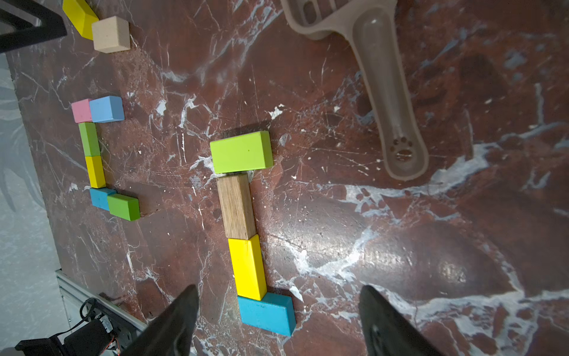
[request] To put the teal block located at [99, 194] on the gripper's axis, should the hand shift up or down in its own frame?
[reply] Down
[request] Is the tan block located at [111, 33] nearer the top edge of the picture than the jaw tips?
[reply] Yes
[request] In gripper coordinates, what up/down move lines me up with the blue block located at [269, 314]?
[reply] Down: 113 mm
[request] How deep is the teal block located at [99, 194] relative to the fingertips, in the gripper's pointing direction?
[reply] 218 mm
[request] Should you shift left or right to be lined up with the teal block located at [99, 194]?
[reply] Left
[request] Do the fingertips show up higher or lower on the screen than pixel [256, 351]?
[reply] Higher
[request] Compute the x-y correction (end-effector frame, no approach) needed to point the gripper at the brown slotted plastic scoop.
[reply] Right: 48 mm; up: 113 mm
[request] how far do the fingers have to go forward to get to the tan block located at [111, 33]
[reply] 223 mm
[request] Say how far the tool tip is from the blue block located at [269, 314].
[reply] 128 mm
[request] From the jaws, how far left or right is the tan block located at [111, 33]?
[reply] Left: 203 mm
